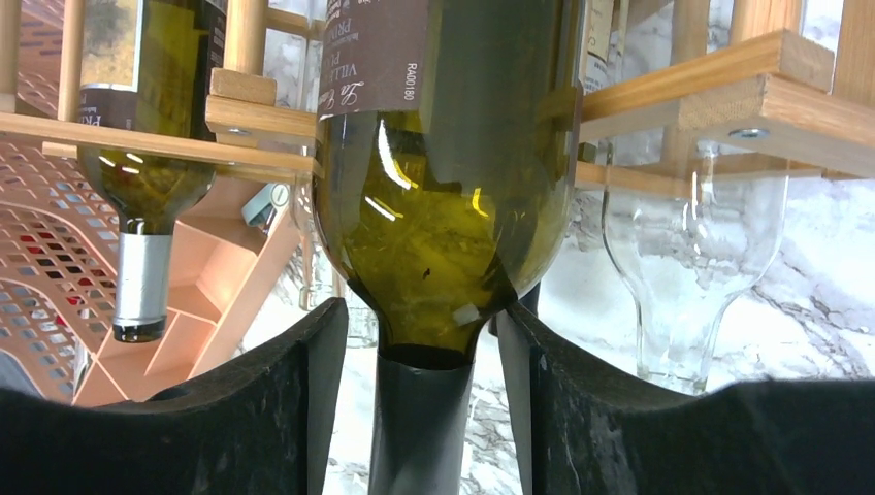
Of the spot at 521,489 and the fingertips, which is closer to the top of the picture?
The fingertips.

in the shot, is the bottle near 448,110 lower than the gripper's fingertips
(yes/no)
No.

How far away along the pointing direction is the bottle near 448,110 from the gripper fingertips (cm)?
1.0 centimetres.

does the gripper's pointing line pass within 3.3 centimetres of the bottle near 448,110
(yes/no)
No.

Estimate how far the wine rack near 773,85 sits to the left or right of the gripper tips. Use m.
0.073 metres right.

